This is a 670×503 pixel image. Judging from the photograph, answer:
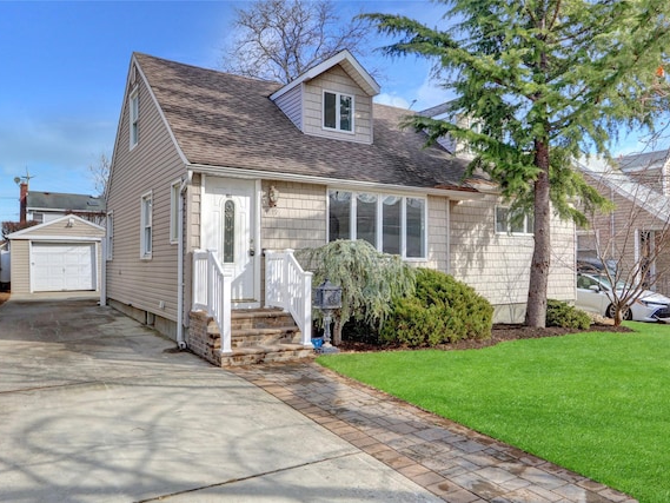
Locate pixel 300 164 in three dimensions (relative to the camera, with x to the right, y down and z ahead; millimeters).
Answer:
(-668, -1708, 9399)

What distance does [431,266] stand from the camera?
35.6 feet

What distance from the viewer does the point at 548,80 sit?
10.5 meters

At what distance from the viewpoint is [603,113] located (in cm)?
906

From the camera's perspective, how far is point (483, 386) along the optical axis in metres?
5.75

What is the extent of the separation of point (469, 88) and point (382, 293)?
15.8 ft

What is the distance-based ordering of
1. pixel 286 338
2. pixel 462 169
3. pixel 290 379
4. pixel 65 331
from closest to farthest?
pixel 290 379 → pixel 286 338 → pixel 65 331 → pixel 462 169

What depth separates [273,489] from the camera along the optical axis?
318 centimetres

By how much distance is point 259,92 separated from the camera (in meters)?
12.2

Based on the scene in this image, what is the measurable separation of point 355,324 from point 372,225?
2392 mm

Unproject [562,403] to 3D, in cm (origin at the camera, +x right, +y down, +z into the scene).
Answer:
(243, 162, 509)

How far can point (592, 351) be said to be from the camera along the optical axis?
819 cm

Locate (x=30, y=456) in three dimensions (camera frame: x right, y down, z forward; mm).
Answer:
(-2306, 1550, 3649)

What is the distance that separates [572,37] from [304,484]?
35.5 feet

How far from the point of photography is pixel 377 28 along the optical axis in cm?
1062

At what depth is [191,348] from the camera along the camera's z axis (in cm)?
799

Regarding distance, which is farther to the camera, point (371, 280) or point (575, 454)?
point (371, 280)

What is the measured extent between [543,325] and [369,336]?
456cm

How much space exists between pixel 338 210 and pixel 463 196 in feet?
10.6

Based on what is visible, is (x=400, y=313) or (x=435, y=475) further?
(x=400, y=313)

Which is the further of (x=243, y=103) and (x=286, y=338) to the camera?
(x=243, y=103)

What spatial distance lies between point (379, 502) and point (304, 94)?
9318 millimetres

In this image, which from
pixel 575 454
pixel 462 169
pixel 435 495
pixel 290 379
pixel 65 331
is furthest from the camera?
pixel 462 169
